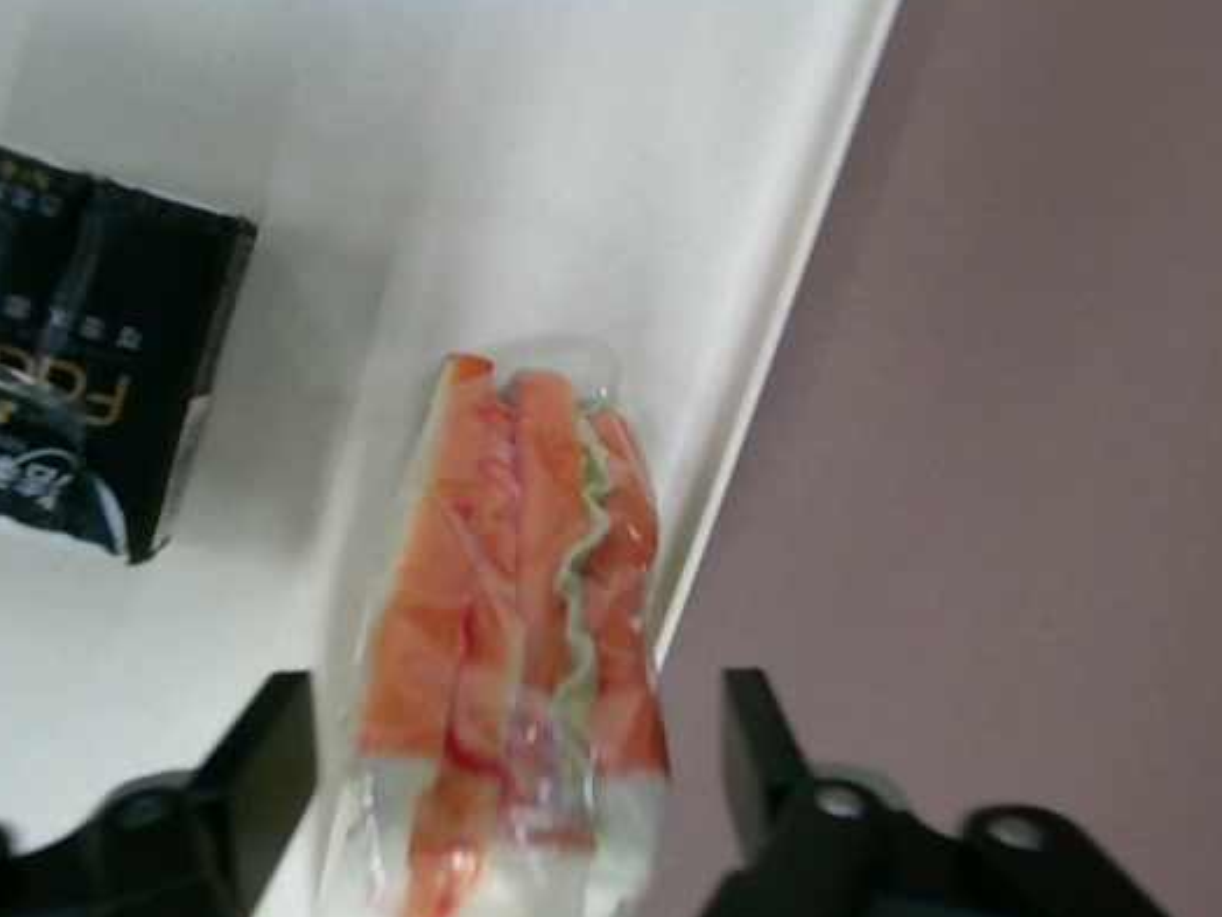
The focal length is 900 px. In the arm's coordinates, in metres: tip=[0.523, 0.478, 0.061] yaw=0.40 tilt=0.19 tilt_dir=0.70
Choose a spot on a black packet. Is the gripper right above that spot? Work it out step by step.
Black packet: pixel (54, 351)
Spot straight below the gripper: (525, 695)
Gap right in the picture ≈ -0.084 m
Gap up in the picture ≈ 0.061 m
Picture right, in the arm's axes = (cos(yaw), sin(yaw)) = (cos(0.40), sin(0.40)) = (0.921, 0.389)
Picture up, in the arm's axes = (-sin(yaw), cos(yaw)) = (-0.389, 0.921)
Move = gap right * picture right + gap up * picture up = -0.084 * (0.921, 0.389) + 0.061 * (-0.389, 0.921) = (-0.101, 0.024) m
Goal = tip + move = (0.523, 0.478) + (-0.101, 0.024) = (0.422, 0.502) m
Length of the move = sqrt((-0.101)^2 + 0.024^2) = 0.104 m
Lined up (within 0.02 m)? 0.104 >= 0.02, so no
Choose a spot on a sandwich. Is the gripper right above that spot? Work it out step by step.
Sandwich: pixel (521, 642)
Spot straight below the gripper: (525, 695)
Gap right in the picture ≈ 0.000 m
Gap up in the picture ≈ 0.009 m
Picture right, in the arm's axes = (cos(yaw), sin(yaw)) = (cos(0.40), sin(0.40)) = (0.921, 0.389)
Picture up, in the arm's axes = (-sin(yaw), cos(yaw)) = (-0.389, 0.921)
Move = gap right * picture right + gap up * picture up = 0.000 * (0.921, 0.389) + 0.009 * (-0.389, 0.921) = (-0.004, 0.008) m
Goal = tip + move = (0.523, 0.478) + (-0.004, 0.008) = (0.519, 0.486) m
Length of the move = sqrt((-0.004)^2 + 0.008^2) = 0.009 m
Lined up (within 0.02 m)? 0.009 < 0.02, so yes
